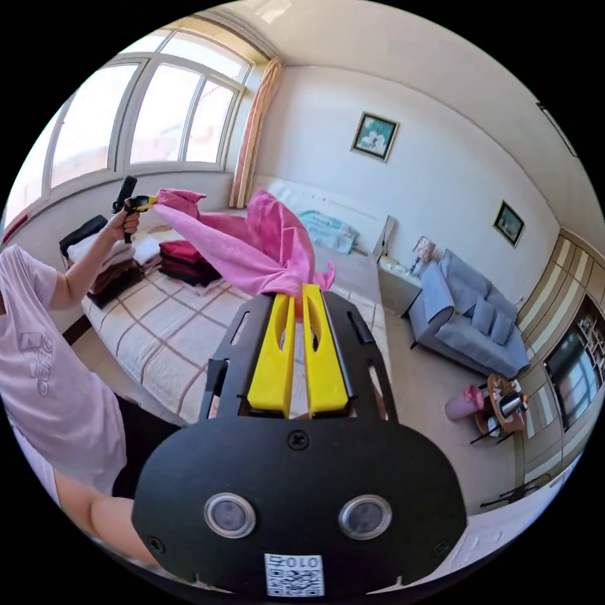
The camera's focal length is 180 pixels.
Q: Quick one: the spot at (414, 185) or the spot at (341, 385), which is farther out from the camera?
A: spot at (414, 185)
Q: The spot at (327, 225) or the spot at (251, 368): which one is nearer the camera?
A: spot at (251, 368)
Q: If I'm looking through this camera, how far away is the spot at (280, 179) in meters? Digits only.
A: 2.06
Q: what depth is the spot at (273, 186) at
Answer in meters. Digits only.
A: 2.12
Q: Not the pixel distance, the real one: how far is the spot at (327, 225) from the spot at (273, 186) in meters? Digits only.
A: 1.06
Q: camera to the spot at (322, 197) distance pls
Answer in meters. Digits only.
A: 2.04
